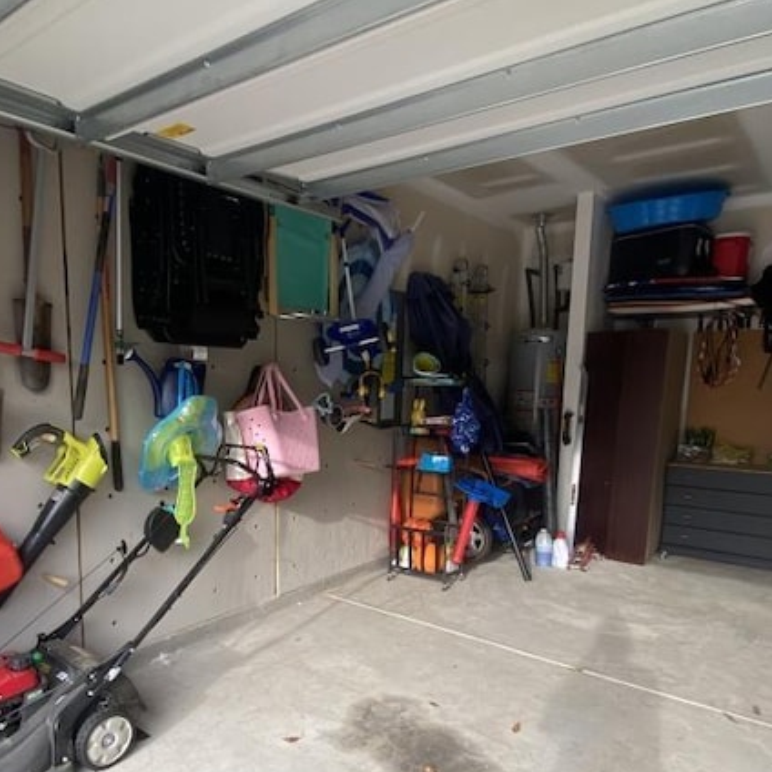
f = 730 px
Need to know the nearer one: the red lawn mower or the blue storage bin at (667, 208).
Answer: red lawn mower
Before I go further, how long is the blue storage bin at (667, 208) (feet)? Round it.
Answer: 2
